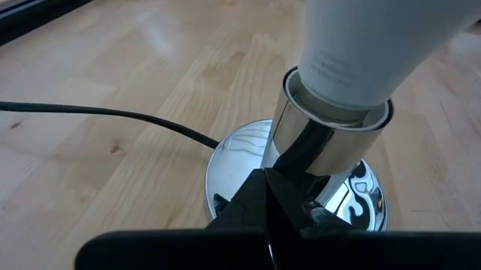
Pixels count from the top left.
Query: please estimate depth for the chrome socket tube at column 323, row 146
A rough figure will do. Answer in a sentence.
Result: The chrome socket tube at column 323, row 146 sits about 8 centimetres away.
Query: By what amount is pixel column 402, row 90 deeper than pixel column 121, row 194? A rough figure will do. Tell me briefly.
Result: 10 centimetres.
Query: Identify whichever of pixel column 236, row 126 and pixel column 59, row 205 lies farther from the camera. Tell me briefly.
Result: Pixel column 236, row 126, I'd say.
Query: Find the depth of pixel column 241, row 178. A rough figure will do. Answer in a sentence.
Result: I'd estimate 14 centimetres.
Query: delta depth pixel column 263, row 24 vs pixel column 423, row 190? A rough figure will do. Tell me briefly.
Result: By about 15 centimetres.
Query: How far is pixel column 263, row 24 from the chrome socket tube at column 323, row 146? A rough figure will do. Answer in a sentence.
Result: It comes to 26 centimetres.
